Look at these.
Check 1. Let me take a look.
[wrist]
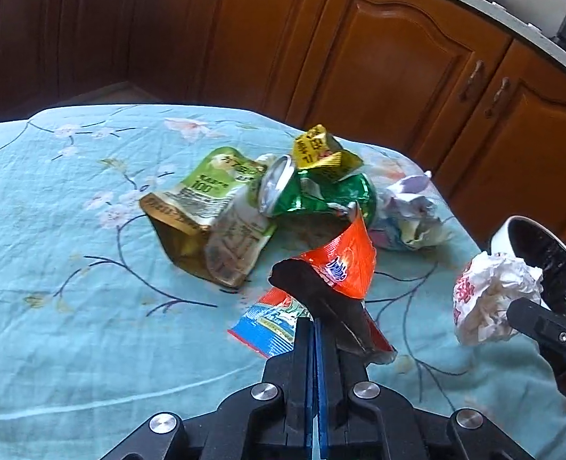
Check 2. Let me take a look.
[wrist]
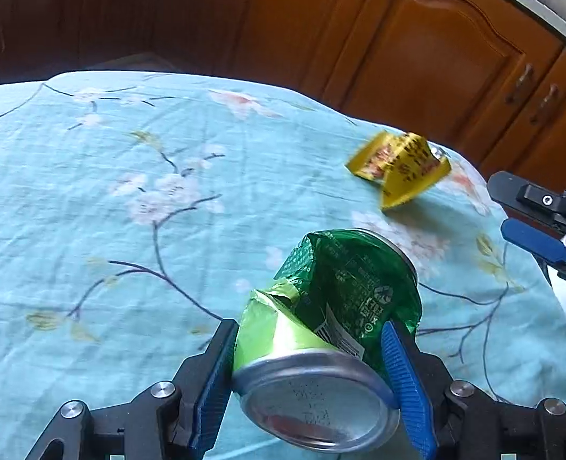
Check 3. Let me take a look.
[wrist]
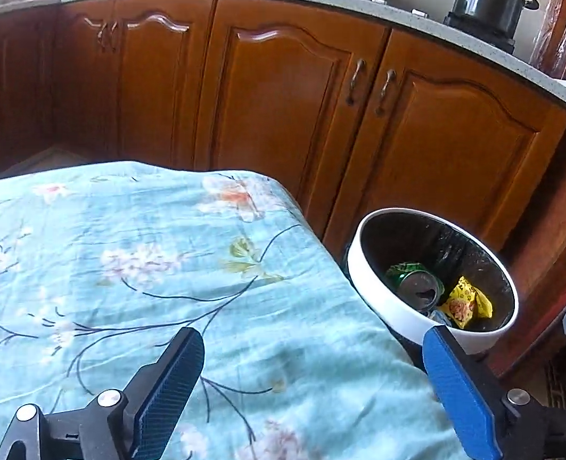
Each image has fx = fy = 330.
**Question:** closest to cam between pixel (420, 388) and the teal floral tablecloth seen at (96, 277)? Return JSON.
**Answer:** {"answer": "pixel (420, 388)"}

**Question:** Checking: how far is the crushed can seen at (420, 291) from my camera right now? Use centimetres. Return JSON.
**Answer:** {"answer_cm": 33.0}

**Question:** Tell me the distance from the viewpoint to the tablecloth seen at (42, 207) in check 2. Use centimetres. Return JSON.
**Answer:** {"answer_cm": 16.0}

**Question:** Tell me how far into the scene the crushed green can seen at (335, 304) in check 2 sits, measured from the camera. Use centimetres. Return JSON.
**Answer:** {"answer_cm": 12.8}

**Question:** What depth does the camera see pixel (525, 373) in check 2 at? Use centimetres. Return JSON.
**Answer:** {"answer_cm": 17.1}

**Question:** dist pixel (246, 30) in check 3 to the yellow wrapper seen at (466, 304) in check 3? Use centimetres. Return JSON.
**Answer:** {"answer_cm": 78.4}

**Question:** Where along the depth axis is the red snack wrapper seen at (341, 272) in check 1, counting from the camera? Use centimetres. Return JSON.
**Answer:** {"answer_cm": 13.2}

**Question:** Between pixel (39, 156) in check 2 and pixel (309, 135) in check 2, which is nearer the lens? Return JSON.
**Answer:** {"answer": "pixel (39, 156) in check 2"}

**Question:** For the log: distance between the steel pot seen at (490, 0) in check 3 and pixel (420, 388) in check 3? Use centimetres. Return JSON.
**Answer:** {"answer_cm": 93.8}

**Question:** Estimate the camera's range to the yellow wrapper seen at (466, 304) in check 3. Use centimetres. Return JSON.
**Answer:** {"answer_cm": 32.9}

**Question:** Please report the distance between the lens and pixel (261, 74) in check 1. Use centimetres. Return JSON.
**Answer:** {"answer_cm": 91.1}

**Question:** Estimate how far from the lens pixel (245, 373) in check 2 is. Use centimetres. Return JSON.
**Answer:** {"answer_cm": 9.4}

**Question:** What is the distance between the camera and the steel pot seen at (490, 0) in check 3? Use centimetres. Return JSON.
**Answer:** {"answer_cm": 59.3}

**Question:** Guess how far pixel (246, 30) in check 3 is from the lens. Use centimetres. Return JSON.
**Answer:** {"answer_cm": 73.5}

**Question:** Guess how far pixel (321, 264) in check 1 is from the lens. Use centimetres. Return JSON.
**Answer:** {"answer_cm": 13.5}

